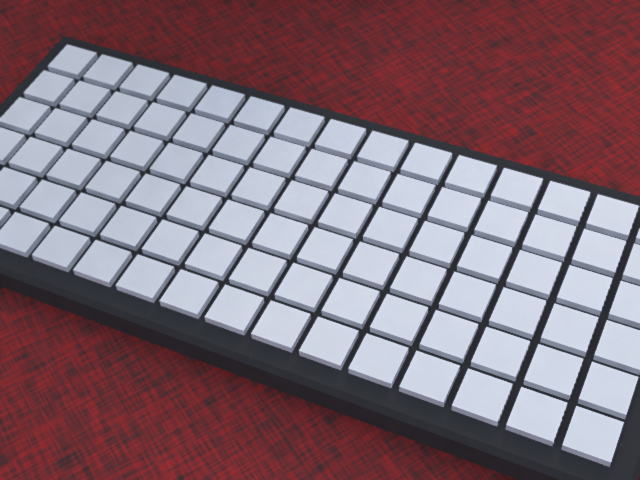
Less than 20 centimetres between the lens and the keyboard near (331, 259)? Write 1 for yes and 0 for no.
0
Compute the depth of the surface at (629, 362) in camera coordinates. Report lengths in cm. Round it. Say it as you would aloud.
thirty-seven centimetres
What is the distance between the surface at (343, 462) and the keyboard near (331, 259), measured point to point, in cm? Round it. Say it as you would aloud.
eight centimetres
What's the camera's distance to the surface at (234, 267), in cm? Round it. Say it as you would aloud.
forty-one centimetres
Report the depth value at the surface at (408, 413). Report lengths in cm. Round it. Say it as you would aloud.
thirty-six centimetres
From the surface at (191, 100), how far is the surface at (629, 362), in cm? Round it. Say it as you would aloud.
twenty-one centimetres
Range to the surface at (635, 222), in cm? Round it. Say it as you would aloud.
forty-one centimetres
